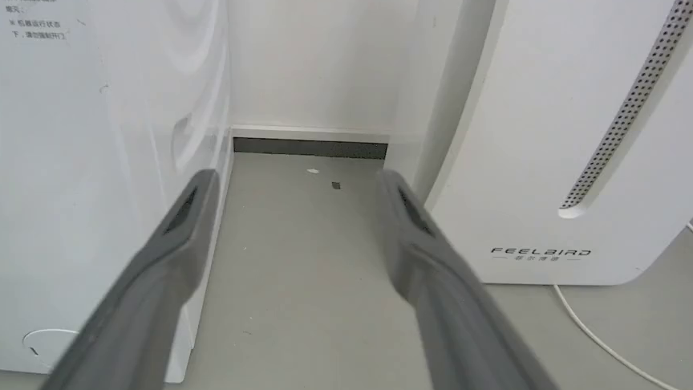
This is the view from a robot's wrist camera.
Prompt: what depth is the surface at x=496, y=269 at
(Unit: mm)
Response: The camera is 646 millimeters from the surface at x=496, y=269.

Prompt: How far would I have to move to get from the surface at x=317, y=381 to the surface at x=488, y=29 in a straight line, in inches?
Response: Looks like 18.3 inches.

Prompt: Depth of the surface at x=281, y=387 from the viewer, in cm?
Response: Maybe 51.8 centimeters.

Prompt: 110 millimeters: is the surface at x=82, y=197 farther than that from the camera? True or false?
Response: true

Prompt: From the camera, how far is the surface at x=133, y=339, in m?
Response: Depth: 0.063 meters.

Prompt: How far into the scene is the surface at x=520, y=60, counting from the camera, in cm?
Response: Somewhere near 40.0 centimeters.

